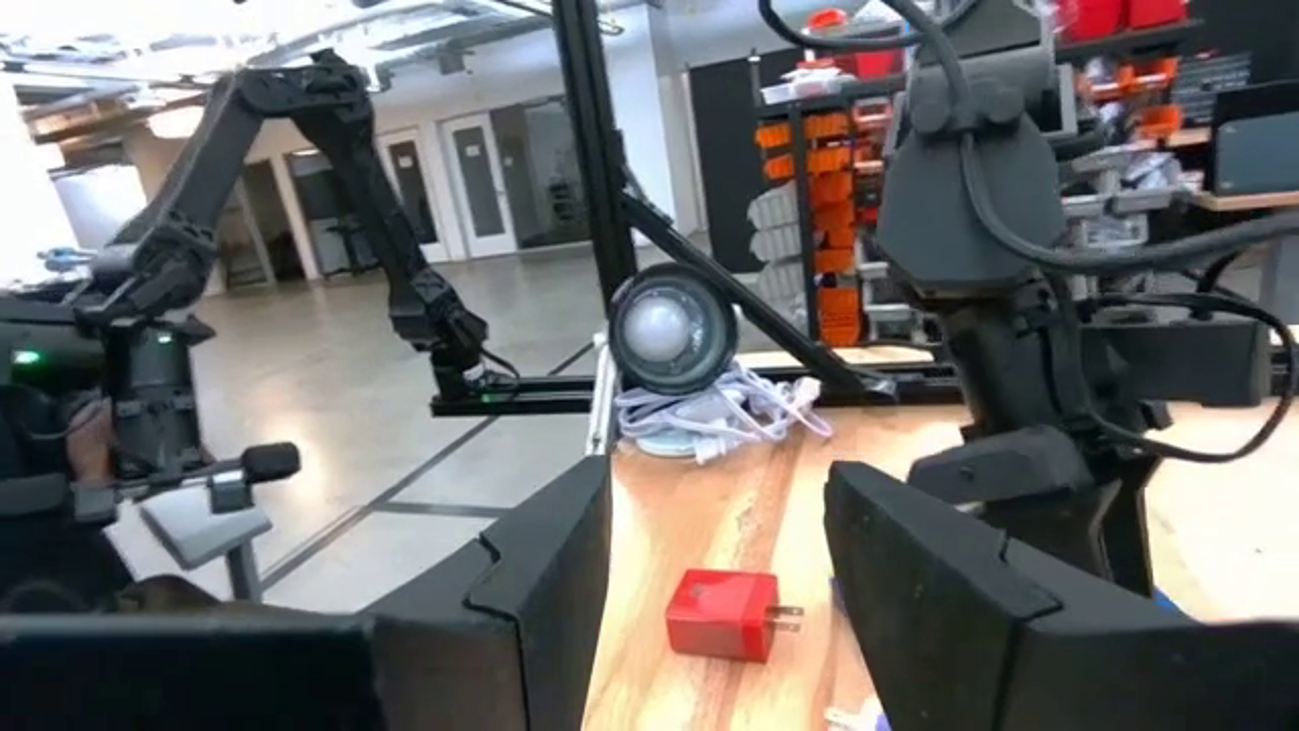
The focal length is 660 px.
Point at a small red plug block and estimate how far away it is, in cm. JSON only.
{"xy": [723, 608], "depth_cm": 36.2}
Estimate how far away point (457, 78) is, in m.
5.149
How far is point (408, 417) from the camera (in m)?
3.558
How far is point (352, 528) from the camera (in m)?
2.435
